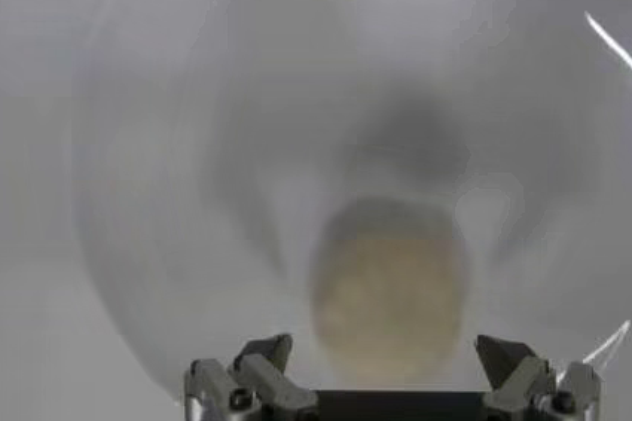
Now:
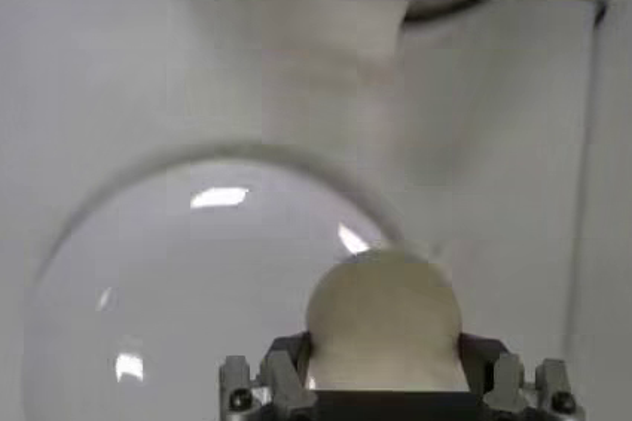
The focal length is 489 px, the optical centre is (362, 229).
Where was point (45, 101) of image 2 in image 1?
out of view
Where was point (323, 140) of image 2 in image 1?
out of view
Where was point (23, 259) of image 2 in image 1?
[54, 16]
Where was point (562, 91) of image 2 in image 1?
out of view
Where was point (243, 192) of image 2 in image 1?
out of view
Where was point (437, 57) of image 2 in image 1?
out of view
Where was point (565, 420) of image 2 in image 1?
on the gripper
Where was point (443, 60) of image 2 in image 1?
out of view
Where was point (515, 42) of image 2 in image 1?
out of view
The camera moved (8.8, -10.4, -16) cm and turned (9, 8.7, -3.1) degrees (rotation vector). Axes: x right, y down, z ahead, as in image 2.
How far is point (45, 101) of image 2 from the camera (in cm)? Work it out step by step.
In image 1: out of view, so can't triangulate
Depth ~ 40.4 cm
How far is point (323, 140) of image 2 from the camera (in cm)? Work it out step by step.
In image 1: out of view, so can't triangulate
Depth ~ 45.8 cm
